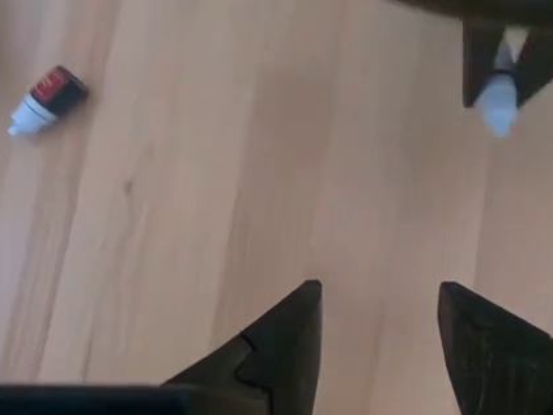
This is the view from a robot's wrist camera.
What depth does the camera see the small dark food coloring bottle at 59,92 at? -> 0.236 meters
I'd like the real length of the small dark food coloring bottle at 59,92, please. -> 0.047 meters
